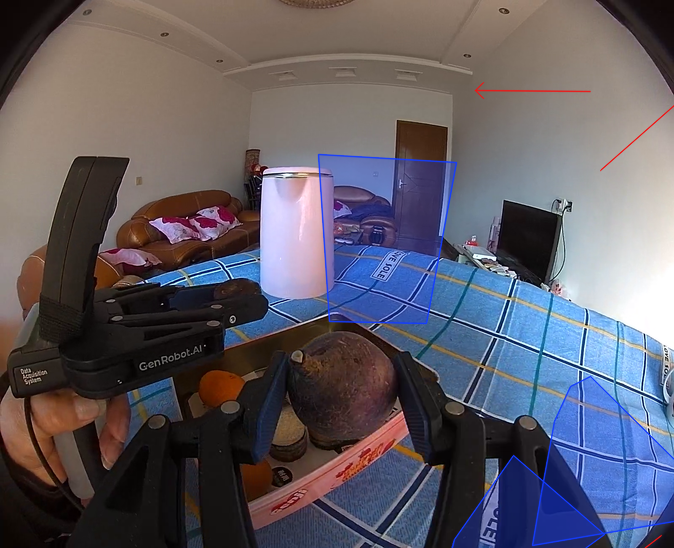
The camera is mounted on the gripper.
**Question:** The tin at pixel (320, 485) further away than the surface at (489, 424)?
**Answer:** Yes

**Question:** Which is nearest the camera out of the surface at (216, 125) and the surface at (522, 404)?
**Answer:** The surface at (522, 404), by the look of it.

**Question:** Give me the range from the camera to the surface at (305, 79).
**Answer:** 3.2 m from the camera.

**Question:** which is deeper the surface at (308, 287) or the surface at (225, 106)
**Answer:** The surface at (225, 106) is deeper.

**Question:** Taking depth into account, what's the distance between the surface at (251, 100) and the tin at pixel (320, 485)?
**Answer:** Around 5.2 m.

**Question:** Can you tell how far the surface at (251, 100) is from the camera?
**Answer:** The camera is 3.6 m from the surface at (251, 100).

